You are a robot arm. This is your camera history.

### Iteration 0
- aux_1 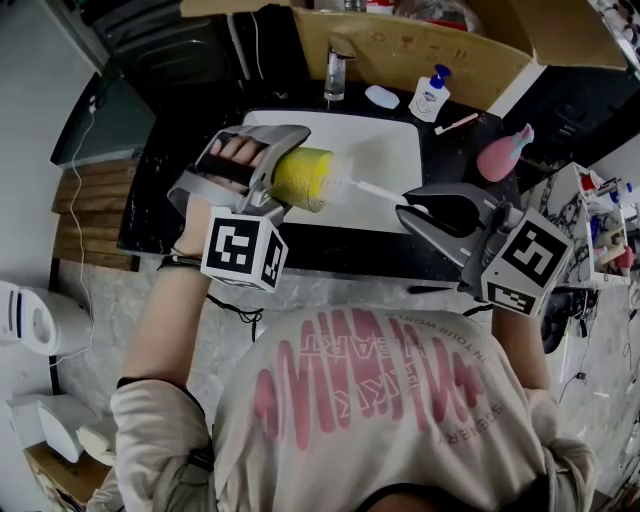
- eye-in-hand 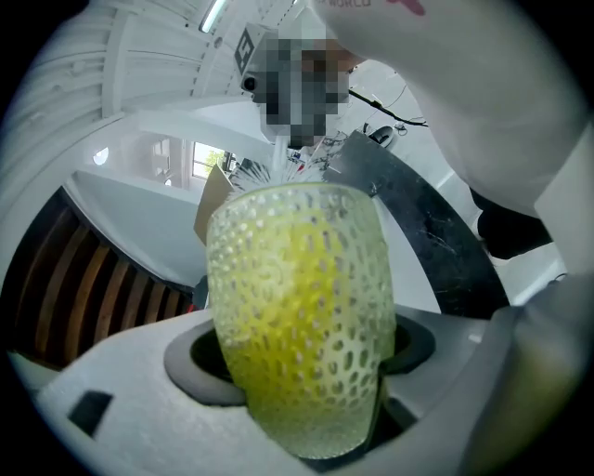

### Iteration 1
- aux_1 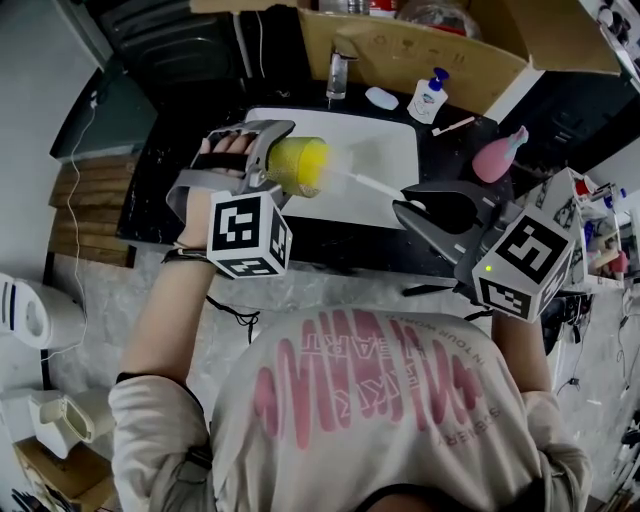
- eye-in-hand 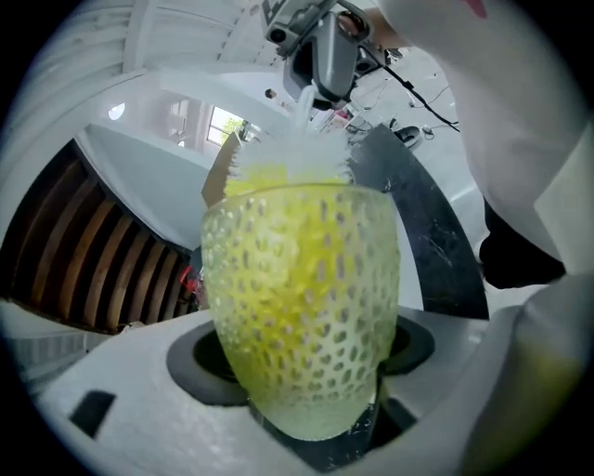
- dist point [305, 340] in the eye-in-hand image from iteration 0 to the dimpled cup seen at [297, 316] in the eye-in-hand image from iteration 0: 0.4 inches
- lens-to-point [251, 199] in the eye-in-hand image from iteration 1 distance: 1.7 inches
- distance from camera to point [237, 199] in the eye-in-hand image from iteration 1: 1.8 inches
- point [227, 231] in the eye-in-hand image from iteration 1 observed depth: 1.9 inches
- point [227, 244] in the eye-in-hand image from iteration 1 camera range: 1.8 inches
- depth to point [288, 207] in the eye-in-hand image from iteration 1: 1.7 inches
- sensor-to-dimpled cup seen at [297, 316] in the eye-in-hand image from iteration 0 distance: 1.7 inches
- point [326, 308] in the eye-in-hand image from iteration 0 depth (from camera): 1.7 inches
